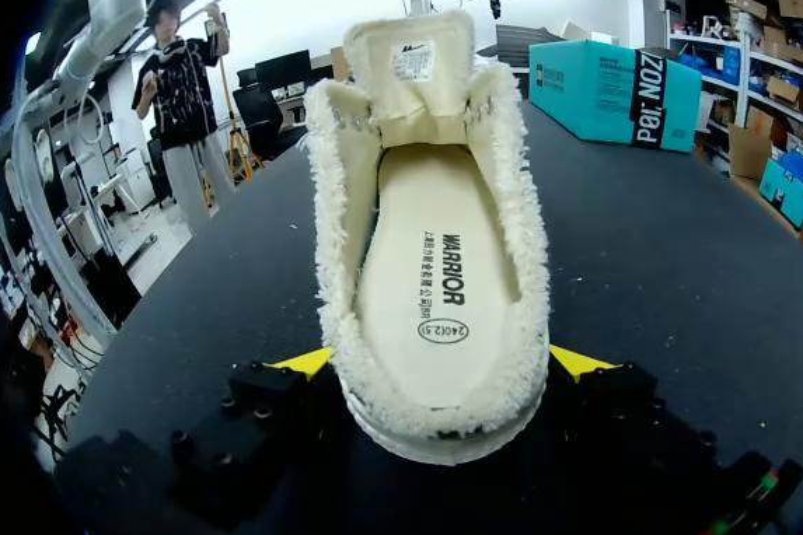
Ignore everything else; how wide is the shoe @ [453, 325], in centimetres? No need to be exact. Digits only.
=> 7
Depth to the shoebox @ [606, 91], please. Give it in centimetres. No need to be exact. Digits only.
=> 31
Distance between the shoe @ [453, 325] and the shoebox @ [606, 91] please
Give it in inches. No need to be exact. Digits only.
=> 15
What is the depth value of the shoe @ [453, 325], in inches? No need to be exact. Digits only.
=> 4
